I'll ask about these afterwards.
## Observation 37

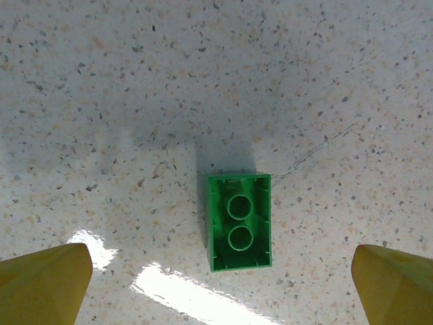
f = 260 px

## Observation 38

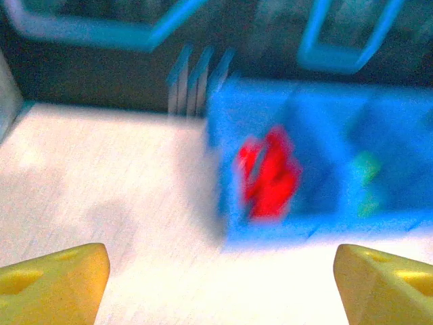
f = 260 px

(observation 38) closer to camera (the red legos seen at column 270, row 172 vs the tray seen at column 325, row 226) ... tray
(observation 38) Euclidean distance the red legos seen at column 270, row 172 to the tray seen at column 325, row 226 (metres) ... 0.119
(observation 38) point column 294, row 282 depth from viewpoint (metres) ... 0.325
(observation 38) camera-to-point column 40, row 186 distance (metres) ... 0.379
